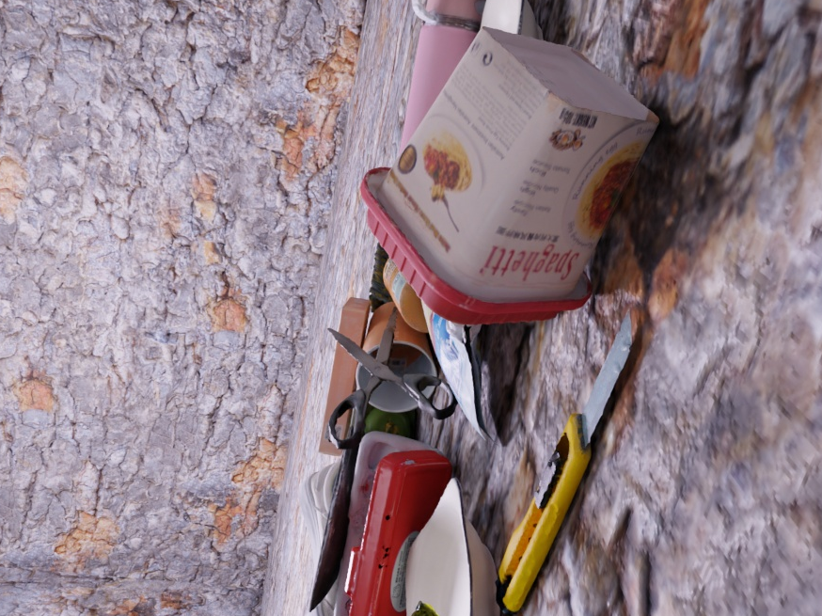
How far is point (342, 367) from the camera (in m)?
0.908
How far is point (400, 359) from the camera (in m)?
0.846
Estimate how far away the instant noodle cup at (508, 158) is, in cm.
45.3
